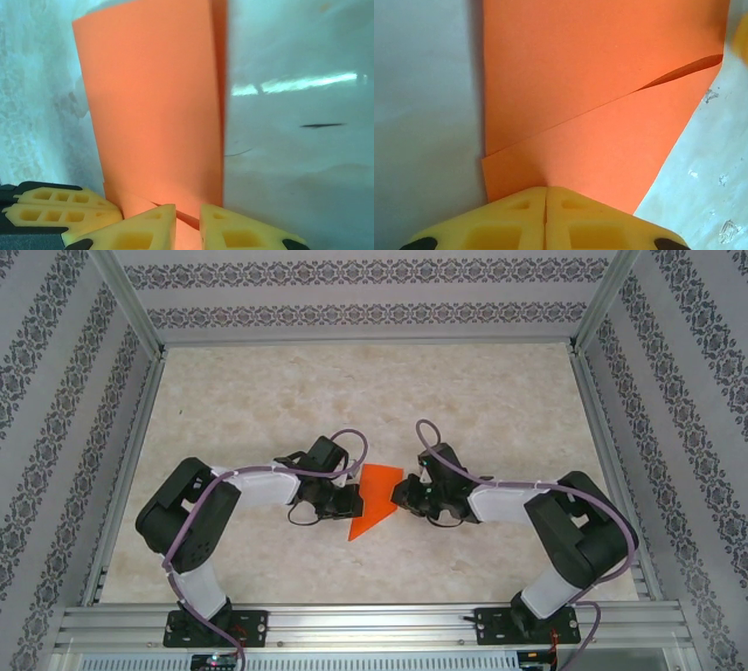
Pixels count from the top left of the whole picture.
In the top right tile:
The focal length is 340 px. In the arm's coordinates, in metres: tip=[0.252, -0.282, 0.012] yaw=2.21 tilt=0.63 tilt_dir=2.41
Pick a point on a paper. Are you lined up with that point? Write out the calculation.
Paper: at (608, 1)
Going straight down, the gripper lands at: (545, 202)
Gap right in the picture ≈ 0.019 m
Gap up in the picture ≈ 0.054 m
Picture right, in the arm's axes = (cos(yaw), sin(yaw)) = (cos(2.21), sin(2.21)) = (-0.597, 0.803)
Picture up, in the arm's axes = (-sin(yaw), cos(yaw)) = (-0.803, -0.597)
Move = gap right × picture right + gap up × picture up = 0.019 × (-0.597, 0.803) + 0.054 × (-0.803, -0.597) = (-0.055, -0.017) m
Goal = tip + move = (0.252, -0.282) + (-0.055, -0.017) = (0.197, -0.299) m
Length of the move = √((-0.055)² + (-0.017)²) = 0.058 m
Lined up (within 0.02 m)? 0.058 ≥ 0.02, so no
